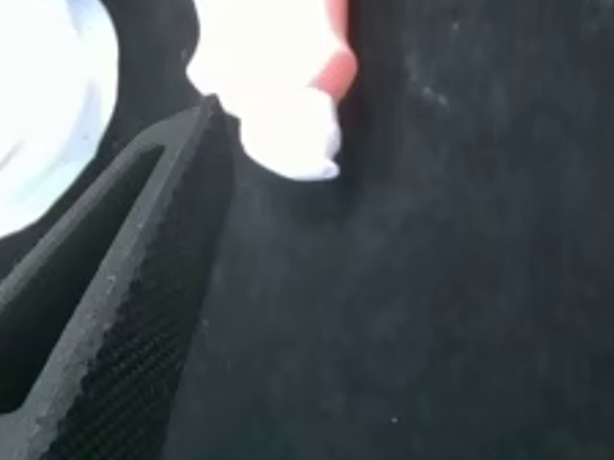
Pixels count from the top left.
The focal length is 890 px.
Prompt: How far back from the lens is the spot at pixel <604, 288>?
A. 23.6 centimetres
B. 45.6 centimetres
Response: A

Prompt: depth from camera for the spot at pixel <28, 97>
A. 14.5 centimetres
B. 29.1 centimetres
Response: B

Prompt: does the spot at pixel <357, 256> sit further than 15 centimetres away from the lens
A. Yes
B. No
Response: A

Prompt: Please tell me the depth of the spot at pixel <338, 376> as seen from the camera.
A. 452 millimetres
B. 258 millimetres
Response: B

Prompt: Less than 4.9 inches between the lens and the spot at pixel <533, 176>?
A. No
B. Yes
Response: A

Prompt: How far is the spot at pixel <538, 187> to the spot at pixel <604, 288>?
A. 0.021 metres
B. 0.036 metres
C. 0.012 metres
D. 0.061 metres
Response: B

